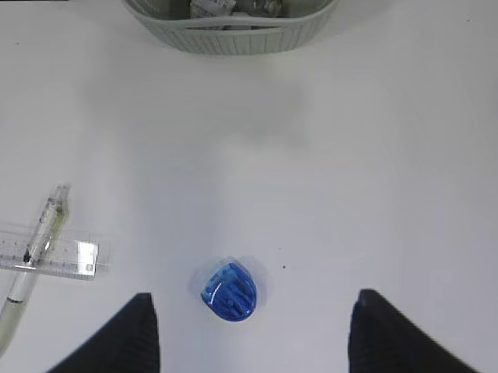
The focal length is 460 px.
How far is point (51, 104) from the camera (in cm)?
37.6
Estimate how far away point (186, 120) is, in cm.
37.2
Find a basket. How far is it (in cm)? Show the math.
Pixel: (284, 33)
Edge pixels: (147, 27), (320, 27)
Size in the image = 320 - 147 = 173 px
Real size ≈ 11.3 cm
Distance from the camera = focal length · real size / size in the image = 460 · 11.3 / 173 = 30.0 cm
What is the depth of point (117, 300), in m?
0.37
